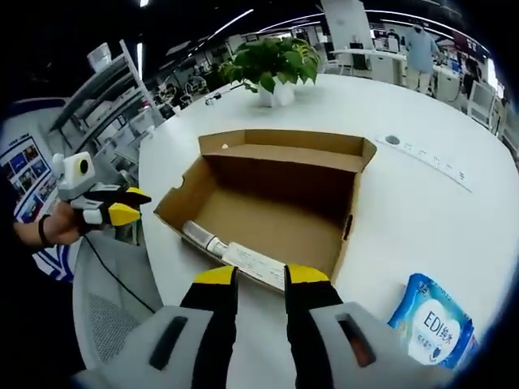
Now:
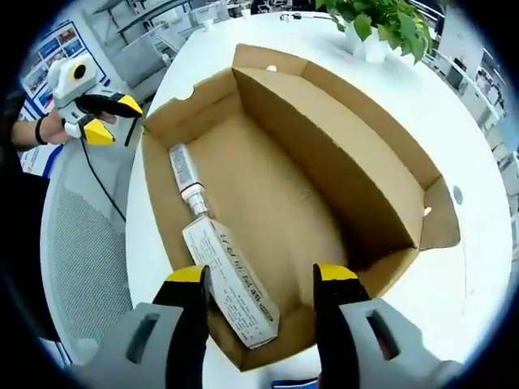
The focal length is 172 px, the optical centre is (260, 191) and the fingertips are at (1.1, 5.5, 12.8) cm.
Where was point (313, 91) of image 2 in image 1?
[259, 148]
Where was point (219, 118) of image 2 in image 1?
[207, 194]
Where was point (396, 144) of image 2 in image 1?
[328, 146]
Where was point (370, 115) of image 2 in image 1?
[306, 141]
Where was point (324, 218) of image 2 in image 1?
[306, 216]
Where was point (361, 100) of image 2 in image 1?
[295, 136]
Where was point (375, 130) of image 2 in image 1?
[313, 148]
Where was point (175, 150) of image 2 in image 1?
[187, 225]
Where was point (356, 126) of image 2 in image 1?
[301, 152]
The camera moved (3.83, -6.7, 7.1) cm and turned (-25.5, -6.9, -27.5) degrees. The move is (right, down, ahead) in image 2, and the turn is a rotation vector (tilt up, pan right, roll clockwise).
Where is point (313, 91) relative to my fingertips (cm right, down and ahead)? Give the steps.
Match in image 1: (259, 148)
Lens distortion: too large to triangulate
Depth by eye ≈ 21.6 cm
Right of the camera ≈ 8.0 cm
Down from the camera ≈ -15.1 cm
From the fingertips = (right, down, depth) - fingertips = (8.0, -15.1, 21.6) - (1.1, 5.5, 12.8) = (6.9, -20.6, 8.8) cm
Between the fingers? no
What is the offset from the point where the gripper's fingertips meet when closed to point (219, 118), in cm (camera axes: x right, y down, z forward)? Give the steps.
Match in image 1: (207, 194)
Lens distortion: small
With the camera's turn undone = (207, 194) rotated by (25.5, 6.9, 27.5) degrees = (248, 93)
Parallax in x = 248 - 219 = 29 px
Pixels from centre = 248 - 260 = -12 px
Depth = (focal length * move right - pixels from centre * move ahead) / parallax = (172 * 3.83 - (-12) * 7.1) / 29 = (658.76 - (-85.2)) / 29 = 743.96 / 29 = 25.7 cm
Right of the camera ≈ -6.7 cm
Down from the camera ≈ -12.0 cm
From the fingertips = (right, down, depth) - fingertips = (-6.7, -12.0, 25.7) - (1.1, 5.5, 12.8) = (-7.8, -17.5, 12.9) cm
Between the fingers? no
